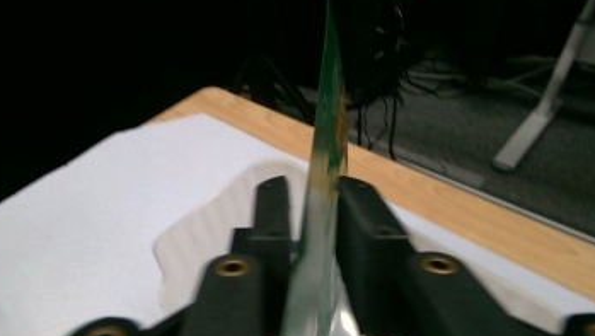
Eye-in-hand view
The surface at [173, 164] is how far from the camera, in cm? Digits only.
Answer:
45.3
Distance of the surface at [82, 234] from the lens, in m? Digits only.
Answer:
0.380
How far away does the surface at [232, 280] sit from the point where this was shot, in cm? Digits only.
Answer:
6.5
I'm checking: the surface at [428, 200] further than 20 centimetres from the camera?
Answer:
Yes.
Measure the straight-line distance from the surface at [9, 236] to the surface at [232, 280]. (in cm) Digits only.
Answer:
44.3
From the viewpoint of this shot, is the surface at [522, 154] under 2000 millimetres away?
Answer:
Yes.
